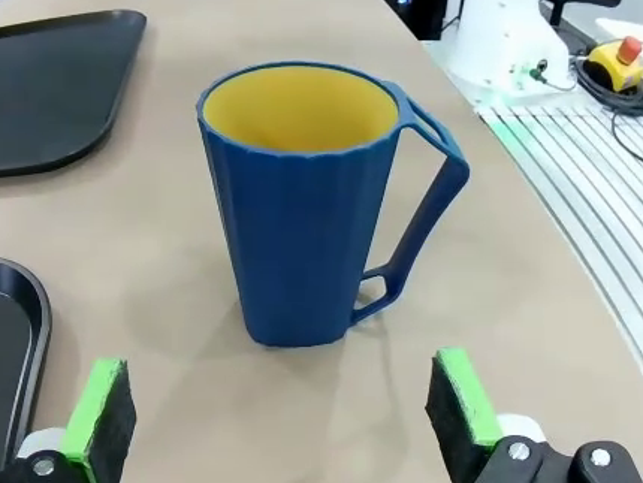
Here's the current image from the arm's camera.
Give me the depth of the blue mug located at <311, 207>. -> About 195 mm.
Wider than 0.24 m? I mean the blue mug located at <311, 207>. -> No.
